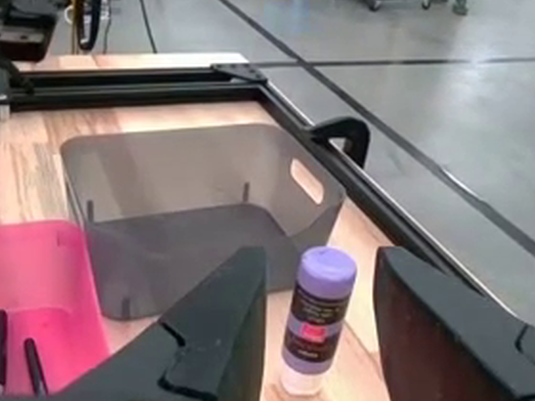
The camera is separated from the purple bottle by 0.359 m.
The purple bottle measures 0.033 m across.
